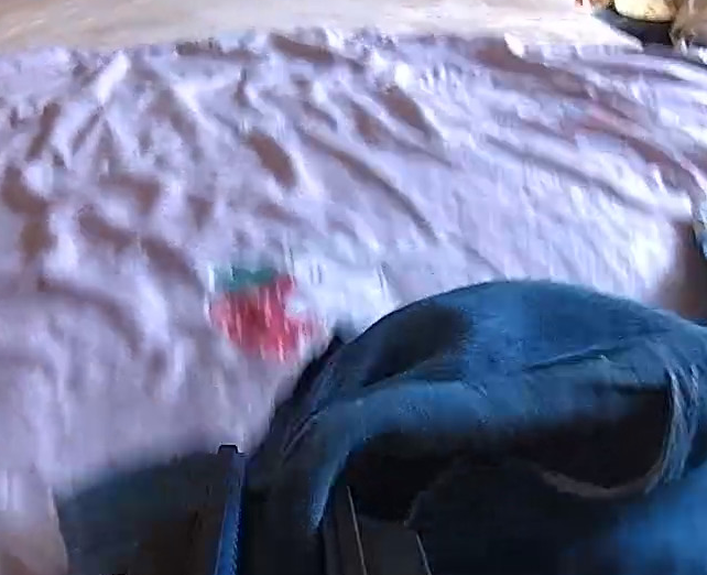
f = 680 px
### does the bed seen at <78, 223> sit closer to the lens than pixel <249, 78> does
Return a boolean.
true

